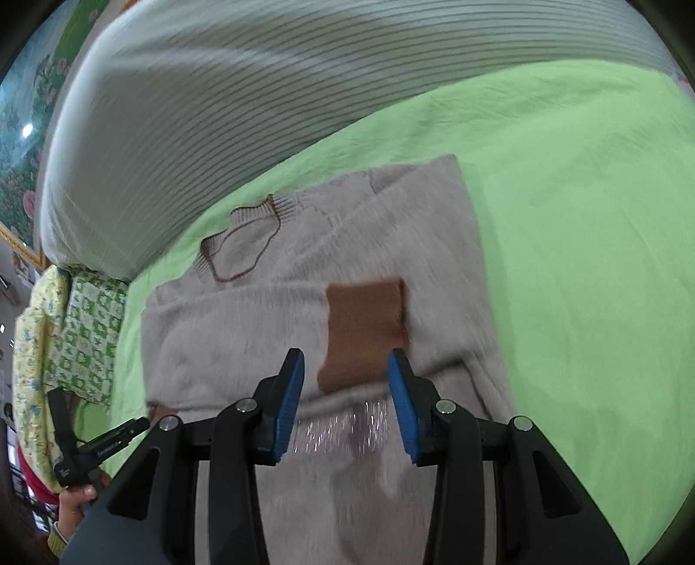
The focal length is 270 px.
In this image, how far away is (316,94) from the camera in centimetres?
21.2

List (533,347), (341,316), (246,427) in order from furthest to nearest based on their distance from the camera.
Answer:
(341,316) > (533,347) > (246,427)

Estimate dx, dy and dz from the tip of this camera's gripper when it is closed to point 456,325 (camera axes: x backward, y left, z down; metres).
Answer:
(-0.016, -0.065, -0.013)

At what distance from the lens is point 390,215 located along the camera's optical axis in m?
0.197

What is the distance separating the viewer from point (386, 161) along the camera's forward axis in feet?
0.748

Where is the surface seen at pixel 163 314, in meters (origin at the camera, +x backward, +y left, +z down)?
(-0.320, 0.258, 0.042)

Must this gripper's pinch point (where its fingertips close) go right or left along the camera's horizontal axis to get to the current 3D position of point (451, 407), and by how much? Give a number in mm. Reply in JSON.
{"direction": "right", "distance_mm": 33}

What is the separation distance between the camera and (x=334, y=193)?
9.27 inches

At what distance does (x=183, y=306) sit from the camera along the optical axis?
0.995 feet

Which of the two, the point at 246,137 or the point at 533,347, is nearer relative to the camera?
the point at 533,347

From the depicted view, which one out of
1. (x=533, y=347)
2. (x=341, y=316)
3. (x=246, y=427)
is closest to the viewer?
(x=246, y=427)

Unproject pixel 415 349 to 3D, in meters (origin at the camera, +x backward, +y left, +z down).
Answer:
(-0.153, -0.043, 0.038)

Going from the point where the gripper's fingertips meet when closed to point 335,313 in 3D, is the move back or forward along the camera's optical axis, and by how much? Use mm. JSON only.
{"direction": "forward", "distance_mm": 64}

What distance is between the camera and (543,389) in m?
0.109

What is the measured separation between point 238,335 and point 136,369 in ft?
1.096

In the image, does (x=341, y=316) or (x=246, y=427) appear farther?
(x=341, y=316)

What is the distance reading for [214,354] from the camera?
0.238 meters

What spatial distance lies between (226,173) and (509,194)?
297 millimetres

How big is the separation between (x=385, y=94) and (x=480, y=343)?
243 mm

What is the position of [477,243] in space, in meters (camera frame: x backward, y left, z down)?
(-0.156, -0.087, -0.027)

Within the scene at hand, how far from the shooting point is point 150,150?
0.224m

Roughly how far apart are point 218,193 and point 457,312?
0.996ft

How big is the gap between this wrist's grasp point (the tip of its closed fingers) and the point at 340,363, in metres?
0.046

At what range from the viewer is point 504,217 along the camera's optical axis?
0.165 m

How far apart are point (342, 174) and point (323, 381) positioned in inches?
7.30

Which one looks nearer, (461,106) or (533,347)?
(533,347)

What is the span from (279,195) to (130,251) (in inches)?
12.82
